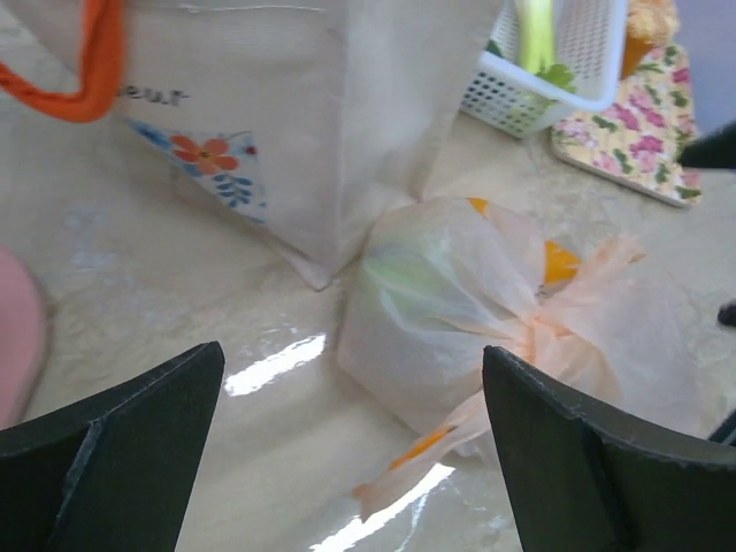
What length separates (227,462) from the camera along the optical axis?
1.074 feet

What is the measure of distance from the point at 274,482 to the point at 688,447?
0.317 metres

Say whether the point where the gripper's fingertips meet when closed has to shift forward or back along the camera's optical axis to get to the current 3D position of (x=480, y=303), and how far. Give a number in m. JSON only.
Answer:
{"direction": "forward", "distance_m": 0.133}

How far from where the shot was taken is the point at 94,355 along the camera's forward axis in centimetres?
32.8

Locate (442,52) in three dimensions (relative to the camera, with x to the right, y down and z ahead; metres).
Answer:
(0.043, -0.146, 0.287)

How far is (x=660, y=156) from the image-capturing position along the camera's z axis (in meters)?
0.576

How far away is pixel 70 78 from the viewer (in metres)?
0.395

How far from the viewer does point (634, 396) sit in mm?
264

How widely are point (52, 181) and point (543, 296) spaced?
0.396 m

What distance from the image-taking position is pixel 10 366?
28.8 centimetres

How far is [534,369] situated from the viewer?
0.388 feet

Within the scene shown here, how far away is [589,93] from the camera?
0.452m

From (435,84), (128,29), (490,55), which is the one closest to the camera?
(128,29)

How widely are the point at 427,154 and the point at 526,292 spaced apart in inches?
6.40

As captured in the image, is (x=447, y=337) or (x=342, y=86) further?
(x=447, y=337)

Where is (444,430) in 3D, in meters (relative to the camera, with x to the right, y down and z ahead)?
(0.033, 0.073, 0.217)

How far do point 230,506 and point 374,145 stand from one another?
0.901 ft

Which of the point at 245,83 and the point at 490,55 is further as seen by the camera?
the point at 490,55

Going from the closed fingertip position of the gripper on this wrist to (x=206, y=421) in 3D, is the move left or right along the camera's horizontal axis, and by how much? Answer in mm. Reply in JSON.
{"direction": "left", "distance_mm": 43}

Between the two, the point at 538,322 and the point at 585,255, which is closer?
the point at 538,322

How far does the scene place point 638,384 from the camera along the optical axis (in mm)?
266

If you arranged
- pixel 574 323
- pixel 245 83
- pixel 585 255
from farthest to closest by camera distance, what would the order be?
1. pixel 585 255
2. pixel 574 323
3. pixel 245 83

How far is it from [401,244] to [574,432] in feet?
0.791

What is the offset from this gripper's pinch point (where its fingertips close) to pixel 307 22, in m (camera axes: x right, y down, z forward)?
(-0.021, -0.134, 0.041)

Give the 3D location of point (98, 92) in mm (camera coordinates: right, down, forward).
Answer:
(-135, -91, 216)

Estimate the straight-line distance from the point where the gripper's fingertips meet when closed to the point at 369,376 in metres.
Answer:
0.184

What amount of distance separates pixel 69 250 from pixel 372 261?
23.9cm
